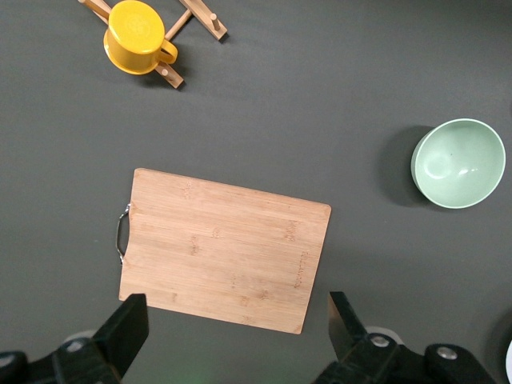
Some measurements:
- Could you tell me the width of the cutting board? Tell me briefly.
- It's about 32.7 cm across.
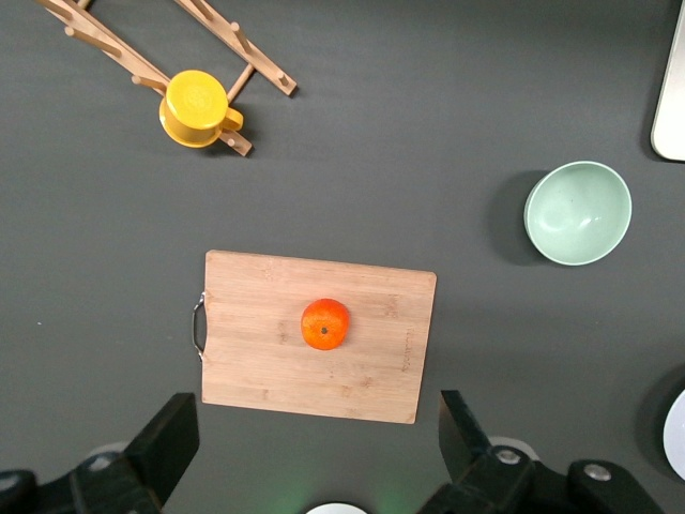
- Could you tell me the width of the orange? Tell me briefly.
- It's about 6.3 cm across.
